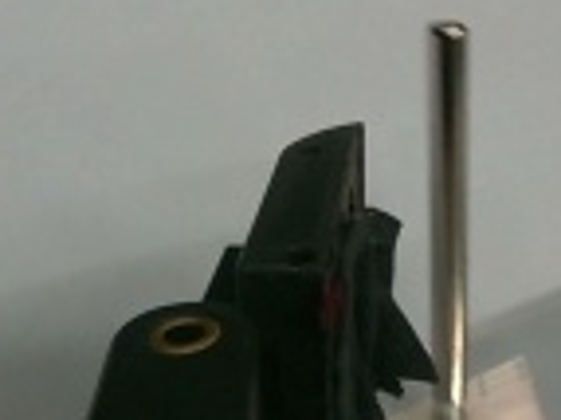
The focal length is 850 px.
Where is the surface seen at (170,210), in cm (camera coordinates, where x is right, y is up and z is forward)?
(-2.0, 0.0, 16.7)

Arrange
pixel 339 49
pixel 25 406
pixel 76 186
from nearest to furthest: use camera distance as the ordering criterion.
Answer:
pixel 25 406 < pixel 76 186 < pixel 339 49

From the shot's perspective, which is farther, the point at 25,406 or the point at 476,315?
the point at 476,315

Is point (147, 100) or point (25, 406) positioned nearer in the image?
point (25, 406)

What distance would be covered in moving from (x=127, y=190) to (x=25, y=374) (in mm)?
41

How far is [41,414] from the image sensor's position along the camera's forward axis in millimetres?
139

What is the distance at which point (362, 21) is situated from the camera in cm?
21.8

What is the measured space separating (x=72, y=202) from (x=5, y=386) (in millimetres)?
37

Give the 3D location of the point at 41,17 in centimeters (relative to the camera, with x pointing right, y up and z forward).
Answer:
(-5.1, 4.2, 19.1)

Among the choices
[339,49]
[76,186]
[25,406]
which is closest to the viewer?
[25,406]

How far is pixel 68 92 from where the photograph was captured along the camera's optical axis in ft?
0.590

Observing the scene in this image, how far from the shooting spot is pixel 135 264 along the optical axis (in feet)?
0.520

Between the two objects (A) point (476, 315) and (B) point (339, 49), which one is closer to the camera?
(A) point (476, 315)

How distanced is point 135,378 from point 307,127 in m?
0.126

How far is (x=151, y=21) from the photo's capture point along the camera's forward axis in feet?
0.651

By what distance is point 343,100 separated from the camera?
0.650 feet

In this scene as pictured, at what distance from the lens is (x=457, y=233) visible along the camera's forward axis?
10.4 cm

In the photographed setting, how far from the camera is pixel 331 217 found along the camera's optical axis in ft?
0.275

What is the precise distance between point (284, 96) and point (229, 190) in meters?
0.032

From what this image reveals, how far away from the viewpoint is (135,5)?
0.201 m

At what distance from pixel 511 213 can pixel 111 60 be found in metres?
0.094

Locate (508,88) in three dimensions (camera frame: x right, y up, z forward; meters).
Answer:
(0.060, 0.032, 0.216)

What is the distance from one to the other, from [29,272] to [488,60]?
12.9 centimetres
